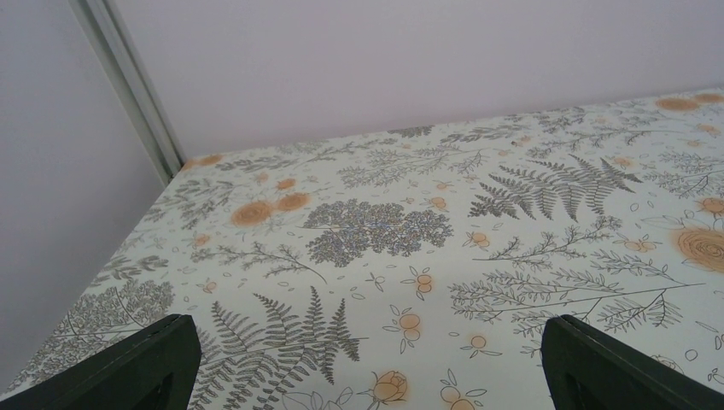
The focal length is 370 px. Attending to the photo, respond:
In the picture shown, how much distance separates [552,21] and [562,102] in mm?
102

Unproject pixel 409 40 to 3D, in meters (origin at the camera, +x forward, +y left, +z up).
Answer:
(0.420, -0.052, 0.186)

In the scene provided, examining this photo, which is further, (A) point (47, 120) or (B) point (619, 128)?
(B) point (619, 128)

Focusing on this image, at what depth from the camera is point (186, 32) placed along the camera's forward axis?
1.354 ft

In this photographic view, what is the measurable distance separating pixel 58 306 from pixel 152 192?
0.177 metres

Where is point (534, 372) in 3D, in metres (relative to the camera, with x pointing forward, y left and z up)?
(0.196, -0.091, -0.090)

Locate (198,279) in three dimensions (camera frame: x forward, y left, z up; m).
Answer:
(0.291, 0.131, -0.060)

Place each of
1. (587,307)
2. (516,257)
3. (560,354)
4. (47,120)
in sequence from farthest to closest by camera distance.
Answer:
(47,120) > (516,257) > (587,307) > (560,354)

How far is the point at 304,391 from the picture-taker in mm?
204

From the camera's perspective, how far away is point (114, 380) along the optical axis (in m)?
0.066

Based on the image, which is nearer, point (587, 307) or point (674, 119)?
point (587, 307)

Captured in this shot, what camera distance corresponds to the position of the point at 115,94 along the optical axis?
418 millimetres

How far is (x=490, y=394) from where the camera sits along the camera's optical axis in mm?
189

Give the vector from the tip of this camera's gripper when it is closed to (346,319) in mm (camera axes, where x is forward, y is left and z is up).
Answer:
(146, 13, -41)

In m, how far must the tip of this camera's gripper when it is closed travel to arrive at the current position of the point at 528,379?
0.142

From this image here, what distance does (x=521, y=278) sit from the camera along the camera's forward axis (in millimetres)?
249

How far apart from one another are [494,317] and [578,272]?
7.0 centimetres

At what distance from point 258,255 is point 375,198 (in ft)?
0.391

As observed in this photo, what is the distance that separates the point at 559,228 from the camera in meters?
0.284

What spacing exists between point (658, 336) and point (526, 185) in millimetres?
161

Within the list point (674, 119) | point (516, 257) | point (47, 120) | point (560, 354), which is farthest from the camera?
point (674, 119)

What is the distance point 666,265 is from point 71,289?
480 millimetres

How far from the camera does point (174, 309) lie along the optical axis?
26.8 cm

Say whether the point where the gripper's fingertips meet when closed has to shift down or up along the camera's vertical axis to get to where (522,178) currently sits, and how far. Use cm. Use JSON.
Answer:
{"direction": "up", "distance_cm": 5.9}

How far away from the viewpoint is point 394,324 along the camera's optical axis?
23.3cm

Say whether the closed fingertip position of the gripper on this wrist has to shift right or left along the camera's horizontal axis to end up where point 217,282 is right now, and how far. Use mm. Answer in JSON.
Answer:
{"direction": "left", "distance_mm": 115}

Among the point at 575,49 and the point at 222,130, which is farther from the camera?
the point at 222,130
